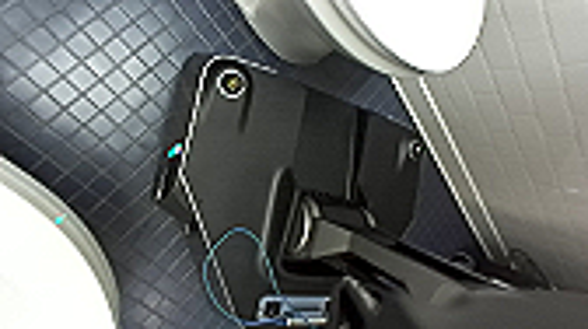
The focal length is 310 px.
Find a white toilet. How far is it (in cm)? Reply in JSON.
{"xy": [407, 36], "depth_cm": 55.2}
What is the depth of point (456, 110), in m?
1.093
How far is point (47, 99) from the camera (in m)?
0.694
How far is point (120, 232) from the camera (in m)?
0.805
